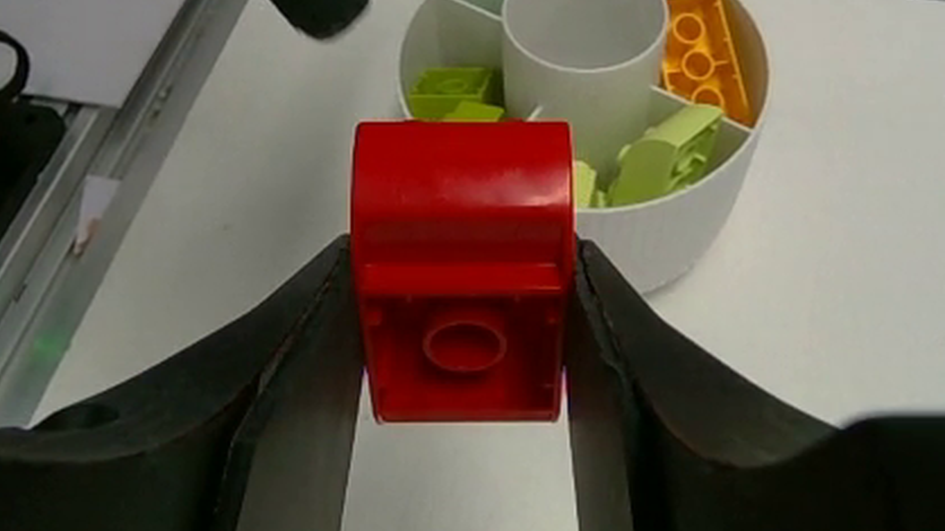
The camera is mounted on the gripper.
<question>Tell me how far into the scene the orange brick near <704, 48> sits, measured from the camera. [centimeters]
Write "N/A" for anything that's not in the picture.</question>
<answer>The photo places the orange brick near <704, 48> at a depth of 37.6cm.</answer>
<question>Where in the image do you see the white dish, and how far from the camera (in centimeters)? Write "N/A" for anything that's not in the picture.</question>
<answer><697, 213>, 33.0cm</answer>
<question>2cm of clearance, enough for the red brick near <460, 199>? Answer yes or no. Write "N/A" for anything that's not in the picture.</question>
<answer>no</answer>
